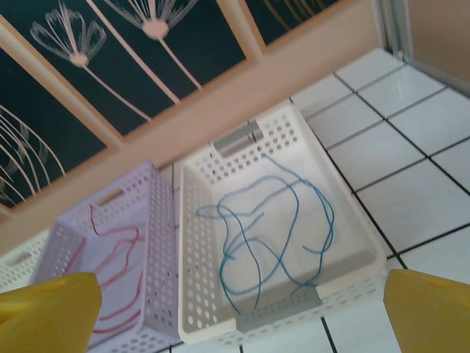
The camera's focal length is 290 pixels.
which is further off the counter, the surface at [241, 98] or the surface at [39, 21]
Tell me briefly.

It's the surface at [39, 21].

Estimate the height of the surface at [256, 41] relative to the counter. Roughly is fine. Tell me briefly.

It's 5 inches up.

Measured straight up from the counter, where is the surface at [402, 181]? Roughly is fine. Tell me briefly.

It's 0 inches up.

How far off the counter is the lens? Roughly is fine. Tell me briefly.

It's 13 inches up.

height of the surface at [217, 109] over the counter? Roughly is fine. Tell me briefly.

Its height is 2 inches.

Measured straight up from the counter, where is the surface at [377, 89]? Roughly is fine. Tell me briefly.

Its height is 0 inches.

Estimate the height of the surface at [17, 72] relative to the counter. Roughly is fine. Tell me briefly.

Its height is 12 inches.

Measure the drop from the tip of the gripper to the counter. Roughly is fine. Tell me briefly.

I'd estimate 10 inches.

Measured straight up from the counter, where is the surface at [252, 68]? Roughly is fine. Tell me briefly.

Its height is 3 inches.

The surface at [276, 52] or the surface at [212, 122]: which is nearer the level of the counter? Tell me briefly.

It's the surface at [212, 122].

